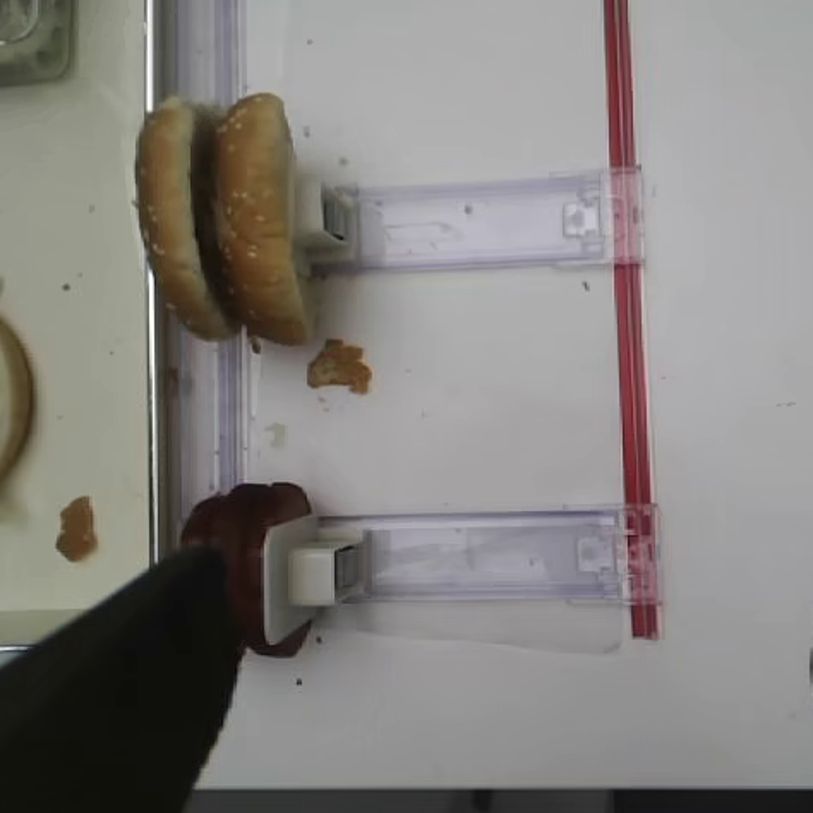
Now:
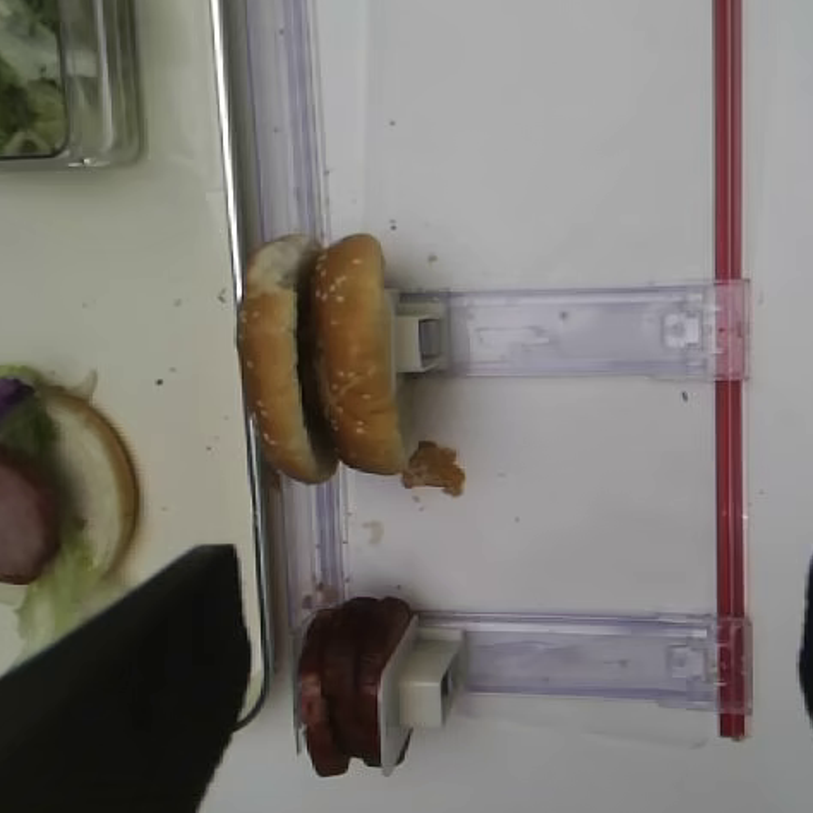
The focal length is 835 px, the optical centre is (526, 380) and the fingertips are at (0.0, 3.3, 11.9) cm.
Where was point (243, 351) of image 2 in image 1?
[138, 161]
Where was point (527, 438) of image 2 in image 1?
[434, 332]
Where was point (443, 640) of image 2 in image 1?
[343, 538]
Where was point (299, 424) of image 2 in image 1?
[188, 232]
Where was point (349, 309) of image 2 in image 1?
[246, 135]
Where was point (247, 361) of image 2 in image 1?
[142, 169]
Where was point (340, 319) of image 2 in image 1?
[237, 144]
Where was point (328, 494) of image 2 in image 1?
[231, 398]
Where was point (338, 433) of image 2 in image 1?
[231, 263]
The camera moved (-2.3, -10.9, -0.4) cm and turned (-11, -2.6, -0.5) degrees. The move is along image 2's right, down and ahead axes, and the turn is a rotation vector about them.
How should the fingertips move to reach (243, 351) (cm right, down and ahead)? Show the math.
Same point in image 1: (138, 161)
Lens distortion: small
With the camera's turn undone = (138, 161) rotated by (11, 2.6, 0.5) degrees = (160, -19)
Shift in y = -19 − 351 = -370 px
Pixels from centre = -19 − 380 = -399 px
Depth = (focal length × move down − pixels from centre × move ahead) / shift = (835 × (-10.9) − (-399) × (-0.4)) / (-370) = (-9101.5 − 159.6) / (-370) = -9261.1 / (-370) = 25.0 cm
Right of the camera = (x − centre x) × depth / focal length = (243 − 526) × 25.0 / 835 = -8.5 cm
Down from the camera = (y − centre y) × depth / focal length = (351 − 380) × 25.0 / 835 = -0.9 cm
Offset = (right, down, depth) − fingertips = (-8.5, -0.9, 25.0) − (0.0, 3.3, 11.9) = (-8.5, -4.2, 13.1) cm
Between the fingers? no
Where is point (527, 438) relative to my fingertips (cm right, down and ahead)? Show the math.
Same point in image 1: (434, 332)
Lens distortion: small
With the camera's turn undone = (434, 332) rotated by (11, 2.6, 0.5) degrees = (471, 167)
Shift in y = 167 − 438 = -271 px
Pixels from centre = 167 − 380 = -213 px
Depth = (focal length × move down − pixels from centre × move ahead) / shift = (835 × (-10.9) − (-213) × (-0.4)) / (-271) = (-9101.5 − 85.2) / (-271) = -9186.7 / (-271) = 33.9 cm
Right of the camera = (x − centre x) × depth / focal length = (527 − 526) × 33.9 / 835 = 0.0 cm
Down from the camera = (y − centre y) × depth / focal length = (438 − 380) × 33.9 / 835 = 2.4 cm
Offset = (right, down, depth) − fingertips = (0.0, 2.4, 33.9) − (0.0, 3.3, 11.9) = (0.0, -0.9, 22.0) cm
Between the fingers? no
